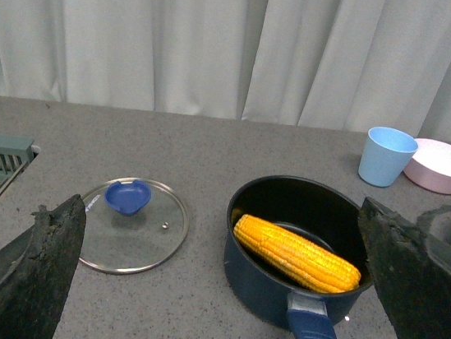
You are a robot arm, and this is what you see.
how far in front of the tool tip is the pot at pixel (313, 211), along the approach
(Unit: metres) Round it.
Around 0.26 m forward.
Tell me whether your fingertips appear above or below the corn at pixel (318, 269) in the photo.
In the photo, the fingertips are above the corn at pixel (318, 269).
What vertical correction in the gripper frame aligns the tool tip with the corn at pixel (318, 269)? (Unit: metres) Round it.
The up/down move of the end effector in its own frame that lines it up with the corn at pixel (318, 269) is 0.21 m down.
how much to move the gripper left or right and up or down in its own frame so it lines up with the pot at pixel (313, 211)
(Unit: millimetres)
To line the gripper up with the pot at pixel (313, 211) in its own frame, it should move 156 mm right and 226 mm down.
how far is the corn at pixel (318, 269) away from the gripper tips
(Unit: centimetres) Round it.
29 cm from the fingertips.
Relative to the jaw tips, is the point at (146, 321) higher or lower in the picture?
In the picture, the point at (146, 321) appears lower than the jaw tips.
